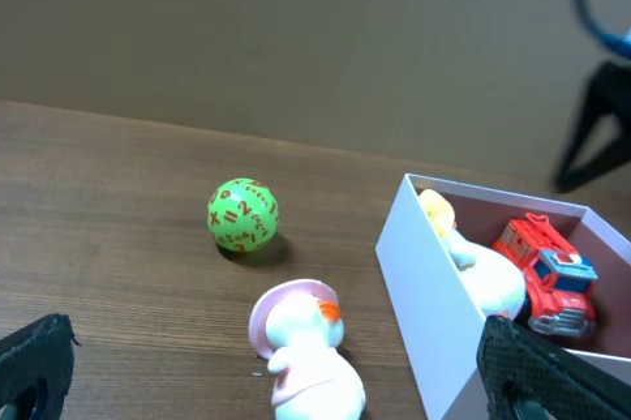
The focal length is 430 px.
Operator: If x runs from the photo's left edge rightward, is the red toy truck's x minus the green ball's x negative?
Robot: no
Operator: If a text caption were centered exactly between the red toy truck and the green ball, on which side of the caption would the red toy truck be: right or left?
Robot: right
